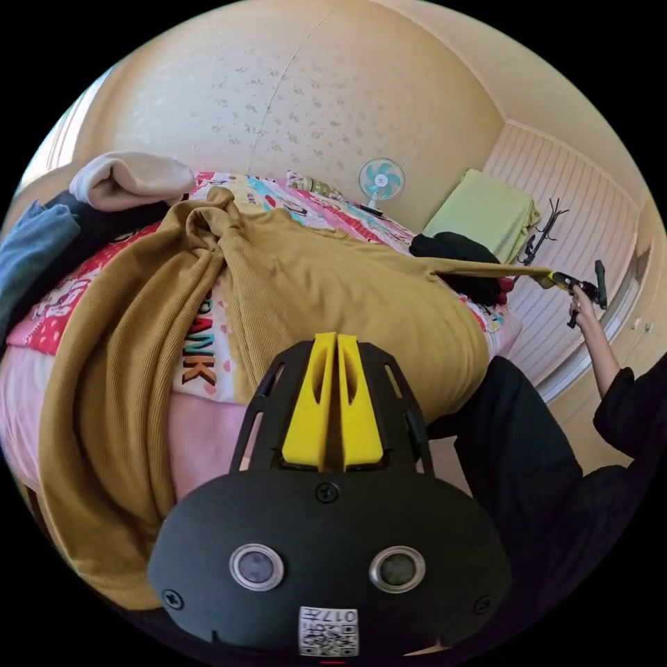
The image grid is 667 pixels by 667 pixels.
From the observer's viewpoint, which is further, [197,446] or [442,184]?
[442,184]

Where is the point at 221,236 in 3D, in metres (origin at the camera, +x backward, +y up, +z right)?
(-0.198, 0.129, -0.143)

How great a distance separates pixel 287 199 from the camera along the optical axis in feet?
2.376

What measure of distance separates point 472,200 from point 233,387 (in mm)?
2851

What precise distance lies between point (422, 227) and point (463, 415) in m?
2.598

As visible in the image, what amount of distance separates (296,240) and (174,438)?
0.332 m

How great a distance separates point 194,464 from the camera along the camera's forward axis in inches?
3.76

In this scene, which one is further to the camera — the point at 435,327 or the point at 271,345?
the point at 435,327

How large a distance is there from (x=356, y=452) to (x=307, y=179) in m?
1.744

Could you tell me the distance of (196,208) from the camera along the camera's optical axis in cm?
18.0

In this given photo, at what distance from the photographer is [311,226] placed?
21.02 inches

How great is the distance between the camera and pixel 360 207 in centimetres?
148.2

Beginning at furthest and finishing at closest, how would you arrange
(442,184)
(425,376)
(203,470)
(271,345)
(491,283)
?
1. (442,184)
2. (491,283)
3. (425,376)
4. (271,345)
5. (203,470)

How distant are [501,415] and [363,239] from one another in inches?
26.54

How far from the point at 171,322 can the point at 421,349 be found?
0.849 feet

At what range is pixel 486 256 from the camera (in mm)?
635

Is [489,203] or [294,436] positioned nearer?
[294,436]

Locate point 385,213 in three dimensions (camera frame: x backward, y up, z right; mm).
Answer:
(-1870, 1409, 534)

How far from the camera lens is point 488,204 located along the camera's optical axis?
151.3cm

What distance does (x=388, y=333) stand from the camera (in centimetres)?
21.6

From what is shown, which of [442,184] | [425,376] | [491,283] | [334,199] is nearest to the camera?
[425,376]

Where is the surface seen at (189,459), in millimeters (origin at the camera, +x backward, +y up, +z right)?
(-94, -79, -98)

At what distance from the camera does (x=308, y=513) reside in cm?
4.1
